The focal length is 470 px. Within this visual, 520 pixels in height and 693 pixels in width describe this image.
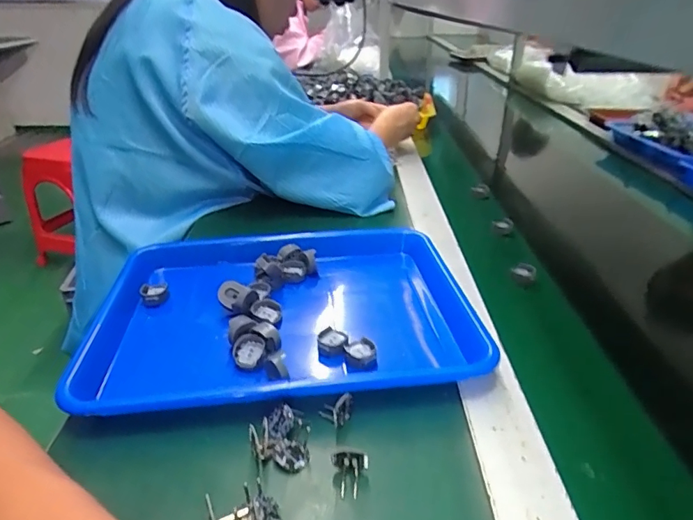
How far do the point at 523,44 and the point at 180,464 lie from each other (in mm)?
1676

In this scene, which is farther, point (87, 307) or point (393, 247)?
point (87, 307)

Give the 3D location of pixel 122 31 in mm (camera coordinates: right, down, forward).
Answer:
(-290, -296, 612)

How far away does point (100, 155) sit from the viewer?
64.9 cm

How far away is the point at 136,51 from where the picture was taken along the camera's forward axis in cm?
59.2

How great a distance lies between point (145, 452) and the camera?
1.088 feet

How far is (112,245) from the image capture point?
69.1cm

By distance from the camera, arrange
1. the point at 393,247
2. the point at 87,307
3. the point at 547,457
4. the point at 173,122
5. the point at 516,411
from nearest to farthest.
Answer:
the point at 547,457
the point at 516,411
the point at 393,247
the point at 173,122
the point at 87,307

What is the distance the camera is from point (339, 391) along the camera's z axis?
1.187 feet

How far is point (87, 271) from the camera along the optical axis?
0.756m

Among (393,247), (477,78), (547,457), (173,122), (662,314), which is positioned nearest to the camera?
(547,457)

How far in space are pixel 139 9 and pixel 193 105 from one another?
0.157 meters

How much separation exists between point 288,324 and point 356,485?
186 mm

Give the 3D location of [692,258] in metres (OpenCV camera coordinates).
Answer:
(0.908, -0.003, 1.241)

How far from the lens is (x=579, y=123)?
1242 millimetres

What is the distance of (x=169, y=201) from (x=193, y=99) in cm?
15.7

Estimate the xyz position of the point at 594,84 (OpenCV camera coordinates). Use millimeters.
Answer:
(662, -468, 1265)

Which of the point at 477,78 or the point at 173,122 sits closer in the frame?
the point at 173,122

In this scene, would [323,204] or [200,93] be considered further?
[323,204]

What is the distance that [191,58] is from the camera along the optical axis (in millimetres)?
595

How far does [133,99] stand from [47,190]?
7.265 feet

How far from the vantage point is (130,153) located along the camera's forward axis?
2.144 feet

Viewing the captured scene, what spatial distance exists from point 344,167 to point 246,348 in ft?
1.099
